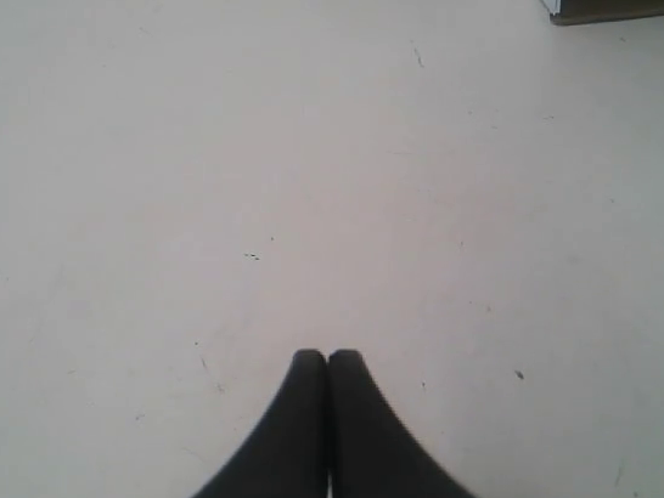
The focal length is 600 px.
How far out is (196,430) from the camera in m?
0.255

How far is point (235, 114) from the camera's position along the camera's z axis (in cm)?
41.8

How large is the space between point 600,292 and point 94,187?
0.966 feet

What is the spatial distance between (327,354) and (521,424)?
3.38 inches

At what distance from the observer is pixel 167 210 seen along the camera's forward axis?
353mm

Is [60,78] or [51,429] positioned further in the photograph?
[60,78]

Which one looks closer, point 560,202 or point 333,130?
point 560,202

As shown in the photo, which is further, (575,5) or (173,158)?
(575,5)

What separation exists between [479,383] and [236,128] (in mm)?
240

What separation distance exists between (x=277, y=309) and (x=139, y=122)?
209mm

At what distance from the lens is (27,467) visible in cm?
25.0

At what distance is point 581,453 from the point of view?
0.235 metres

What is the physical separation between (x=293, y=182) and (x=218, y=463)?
173 mm

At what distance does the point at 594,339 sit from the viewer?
26.8cm

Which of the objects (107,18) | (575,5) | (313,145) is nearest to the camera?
(313,145)

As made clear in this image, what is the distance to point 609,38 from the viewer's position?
437 mm

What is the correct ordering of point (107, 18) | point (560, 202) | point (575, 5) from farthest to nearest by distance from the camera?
point (107, 18) > point (575, 5) > point (560, 202)

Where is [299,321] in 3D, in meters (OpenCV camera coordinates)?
(-0.016, 0.035, 0.288)

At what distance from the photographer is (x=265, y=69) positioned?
46.1cm

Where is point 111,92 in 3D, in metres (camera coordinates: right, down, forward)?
(-0.170, -0.120, 0.456)

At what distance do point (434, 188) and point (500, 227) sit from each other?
0.150 ft

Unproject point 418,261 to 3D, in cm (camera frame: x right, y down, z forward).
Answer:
(4.4, 0.6, 30.7)

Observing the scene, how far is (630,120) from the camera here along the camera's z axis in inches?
14.50
